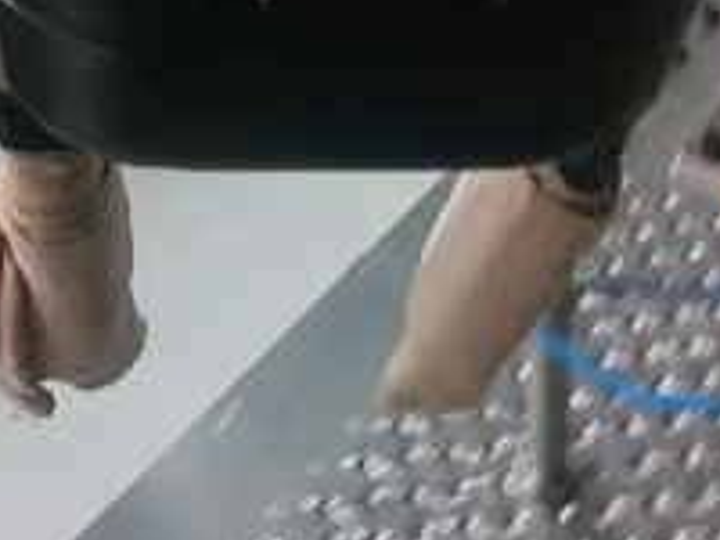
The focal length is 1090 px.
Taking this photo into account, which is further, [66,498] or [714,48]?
[66,498]

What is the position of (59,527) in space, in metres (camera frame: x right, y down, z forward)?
(-0.338, 0.292, 1.205)

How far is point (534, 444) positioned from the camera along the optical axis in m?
0.343

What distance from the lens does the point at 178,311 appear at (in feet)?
4.652

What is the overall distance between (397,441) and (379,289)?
7.1cm

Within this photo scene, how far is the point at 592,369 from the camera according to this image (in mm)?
386

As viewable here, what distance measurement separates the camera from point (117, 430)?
129.3cm

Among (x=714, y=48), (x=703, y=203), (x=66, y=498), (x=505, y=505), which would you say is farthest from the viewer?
(x=66, y=498)

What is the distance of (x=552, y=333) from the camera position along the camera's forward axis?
306 millimetres

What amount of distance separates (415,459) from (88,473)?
37.90 inches

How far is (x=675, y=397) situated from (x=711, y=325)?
0.036 m

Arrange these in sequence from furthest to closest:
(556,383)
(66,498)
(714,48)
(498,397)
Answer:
1. (66,498)
2. (714,48)
3. (498,397)
4. (556,383)

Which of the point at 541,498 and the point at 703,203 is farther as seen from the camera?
the point at 703,203

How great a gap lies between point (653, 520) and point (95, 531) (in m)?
0.178

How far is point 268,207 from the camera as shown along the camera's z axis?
5.051 feet

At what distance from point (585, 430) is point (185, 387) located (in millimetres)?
1002

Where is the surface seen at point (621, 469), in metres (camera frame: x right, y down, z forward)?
(0.081, 0.063, 0.359)

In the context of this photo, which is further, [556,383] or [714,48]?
[714,48]

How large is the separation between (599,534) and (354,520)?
7.4 centimetres

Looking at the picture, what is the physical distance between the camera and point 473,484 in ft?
1.183

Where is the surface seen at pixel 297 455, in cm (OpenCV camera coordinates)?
(-2.2, 6.4, 37.5)

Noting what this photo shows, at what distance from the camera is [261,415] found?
0.389 metres

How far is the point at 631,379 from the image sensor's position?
0.383 metres
